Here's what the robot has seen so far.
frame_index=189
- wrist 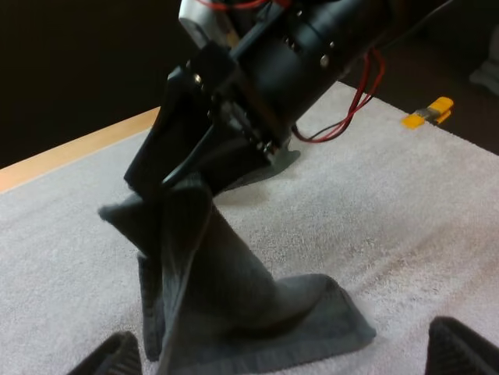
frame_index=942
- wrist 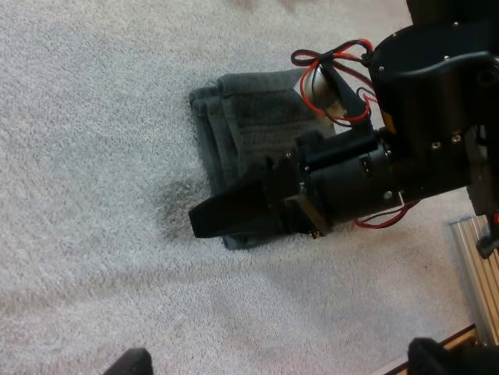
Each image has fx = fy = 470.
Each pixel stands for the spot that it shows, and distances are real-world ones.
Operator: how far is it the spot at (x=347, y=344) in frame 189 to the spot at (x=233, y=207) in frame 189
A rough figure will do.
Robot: Close to 18 centimetres.
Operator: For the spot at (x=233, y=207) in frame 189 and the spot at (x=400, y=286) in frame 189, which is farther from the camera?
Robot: The spot at (x=233, y=207) in frame 189 is further away.
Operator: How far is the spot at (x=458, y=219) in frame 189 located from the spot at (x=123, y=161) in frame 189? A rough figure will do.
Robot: I'd say 37 centimetres.
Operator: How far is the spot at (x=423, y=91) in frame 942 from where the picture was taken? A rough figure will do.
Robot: I'd estimate 17 centimetres.
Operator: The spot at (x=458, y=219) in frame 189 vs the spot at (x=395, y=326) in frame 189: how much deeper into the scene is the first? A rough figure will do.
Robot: By about 9 centimetres.
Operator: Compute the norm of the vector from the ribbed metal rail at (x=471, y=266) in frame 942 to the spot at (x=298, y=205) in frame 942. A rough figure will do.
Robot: roughly 35 centimetres
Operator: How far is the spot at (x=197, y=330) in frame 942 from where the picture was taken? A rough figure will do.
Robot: The camera is 30 centimetres from the spot at (x=197, y=330) in frame 942.
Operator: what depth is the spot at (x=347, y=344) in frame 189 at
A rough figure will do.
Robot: 39 centimetres or so.
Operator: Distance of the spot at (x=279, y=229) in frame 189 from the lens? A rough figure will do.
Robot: Roughly 48 centimetres from the viewpoint.
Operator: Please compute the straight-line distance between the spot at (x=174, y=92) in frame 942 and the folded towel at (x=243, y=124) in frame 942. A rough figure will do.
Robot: Around 5 centimetres, point to point.
